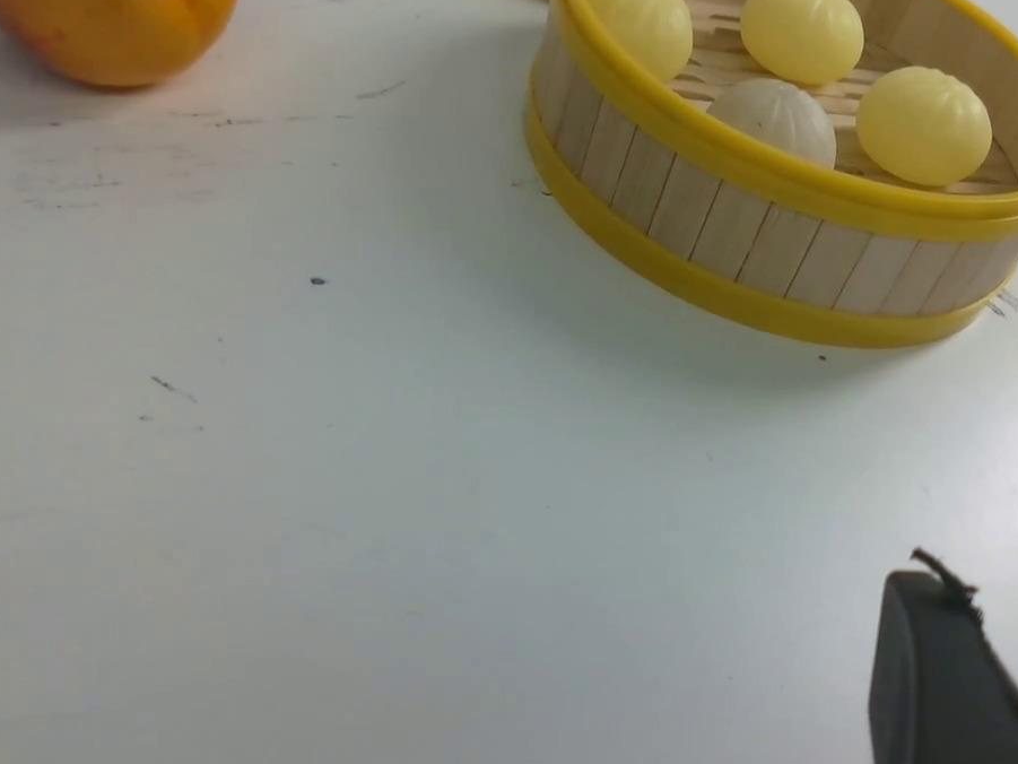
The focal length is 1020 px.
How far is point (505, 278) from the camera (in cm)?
35.6
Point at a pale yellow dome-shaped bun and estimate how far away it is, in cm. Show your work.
Position in the image: (923, 121)
Edge pixels: (863, 96), (985, 157)
Span in the image = sqrt((985 - 863)**2 + (157 - 96)**2) = 136 px
True span ~ 5.6 cm
Distance = focal length * true span / span in the image = 1020 * 5.6 / 136 = 42.0 cm
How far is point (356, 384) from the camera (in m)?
0.305
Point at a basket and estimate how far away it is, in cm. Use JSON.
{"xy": [843, 257], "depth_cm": 35.4}
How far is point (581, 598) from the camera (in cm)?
27.5
